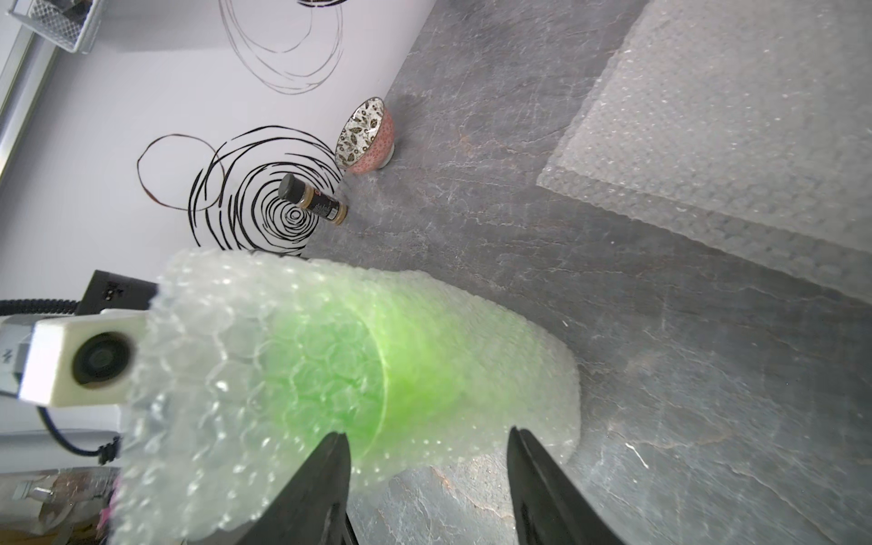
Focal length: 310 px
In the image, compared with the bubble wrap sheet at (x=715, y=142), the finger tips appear lower.
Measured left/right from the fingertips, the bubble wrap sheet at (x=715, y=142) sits 20.2 cm right.
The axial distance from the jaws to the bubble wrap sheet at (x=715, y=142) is 17.0 cm.
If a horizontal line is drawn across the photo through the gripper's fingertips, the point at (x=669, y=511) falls below it.
